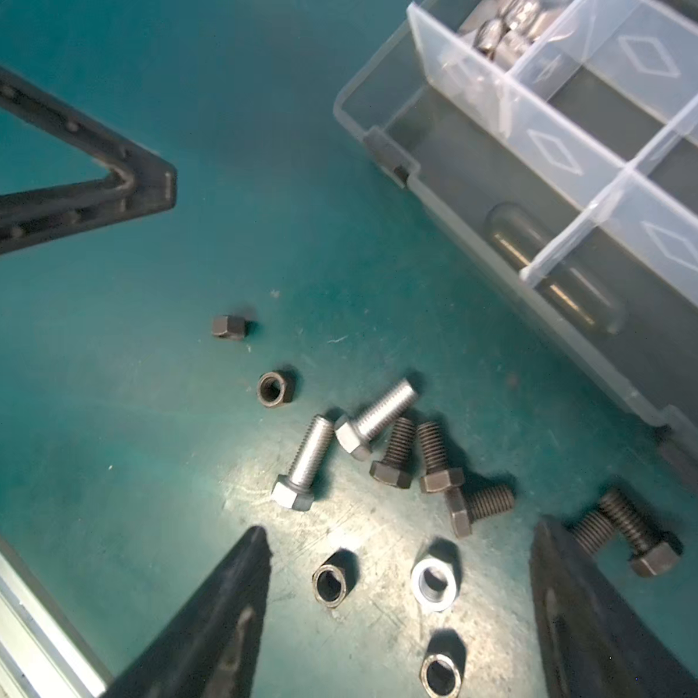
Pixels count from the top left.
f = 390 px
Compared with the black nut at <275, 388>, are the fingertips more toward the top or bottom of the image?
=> Bottom.
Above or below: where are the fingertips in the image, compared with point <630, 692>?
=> Above.
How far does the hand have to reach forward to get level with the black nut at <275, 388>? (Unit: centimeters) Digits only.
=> 15.6
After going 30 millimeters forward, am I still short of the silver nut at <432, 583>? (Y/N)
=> Y.
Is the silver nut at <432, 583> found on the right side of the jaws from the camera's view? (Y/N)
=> Y.
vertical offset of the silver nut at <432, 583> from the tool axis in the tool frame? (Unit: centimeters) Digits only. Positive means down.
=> +12.1
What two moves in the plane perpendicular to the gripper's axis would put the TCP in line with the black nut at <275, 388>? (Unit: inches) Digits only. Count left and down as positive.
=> (+2.9, +2.3)
